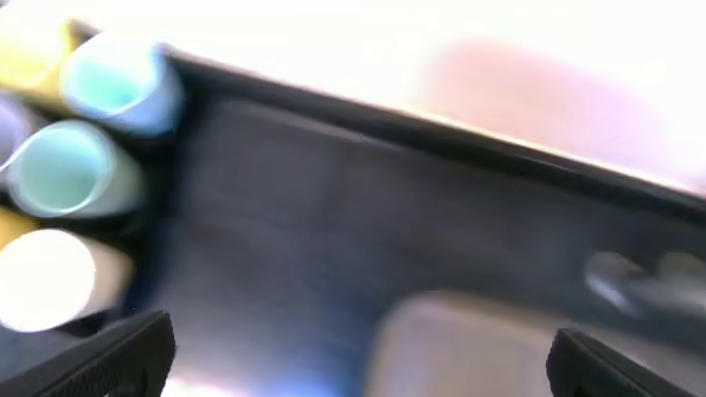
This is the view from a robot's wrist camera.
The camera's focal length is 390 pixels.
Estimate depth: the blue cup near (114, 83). Somewhere near 31.2 centimetres.
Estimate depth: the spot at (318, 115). Somewhere near 37.8 centimetres.
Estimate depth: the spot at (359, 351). Somewhere near 35.0 centimetres.
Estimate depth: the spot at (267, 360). Somewhere near 34.9 centimetres.
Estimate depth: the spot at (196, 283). Somewhere near 35.7 centimetres.
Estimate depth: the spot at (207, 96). Somewhere near 37.7 centimetres.
